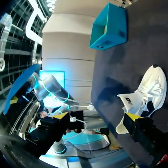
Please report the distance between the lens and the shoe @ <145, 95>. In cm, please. It's 16.2 cm away.
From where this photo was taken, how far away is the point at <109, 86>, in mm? Its depth is about 551 mm.
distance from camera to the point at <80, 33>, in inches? Its depth is about 54.5 in.
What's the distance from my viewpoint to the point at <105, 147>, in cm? Estimated at 160.4 cm.
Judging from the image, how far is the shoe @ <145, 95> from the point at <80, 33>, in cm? About 169.8 cm, straight-line.
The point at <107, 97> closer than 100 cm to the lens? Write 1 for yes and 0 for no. 1
